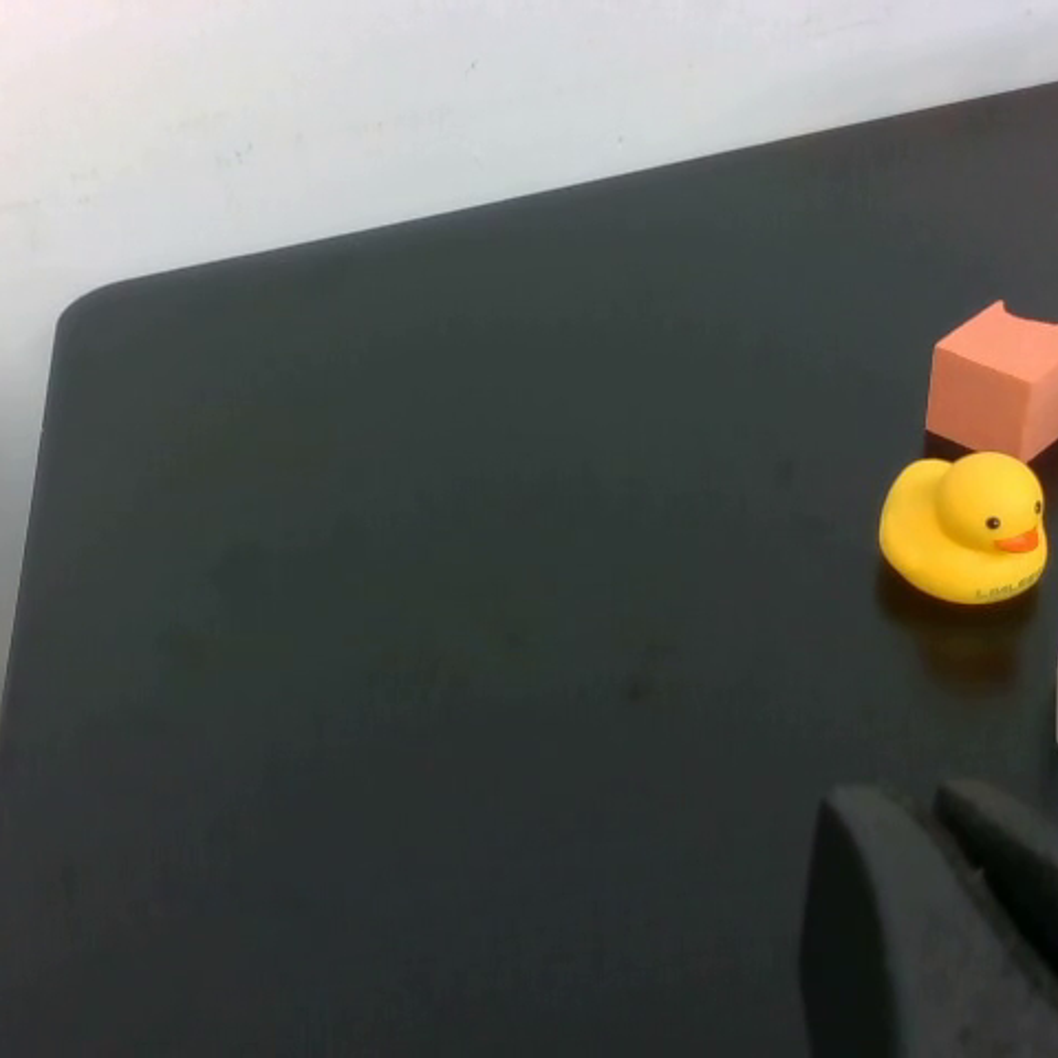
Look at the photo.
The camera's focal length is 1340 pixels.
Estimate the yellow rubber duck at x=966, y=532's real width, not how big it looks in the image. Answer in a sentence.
The real-world width of the yellow rubber duck at x=966, y=532 is close to 5.1 centimetres.
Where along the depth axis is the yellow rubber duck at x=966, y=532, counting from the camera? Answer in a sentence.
From the lens, the yellow rubber duck at x=966, y=532 is about 42.9 centimetres away.
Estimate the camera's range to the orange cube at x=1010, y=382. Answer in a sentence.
Seen from the camera, the orange cube at x=1010, y=382 lies at a depth of 47.8 centimetres.
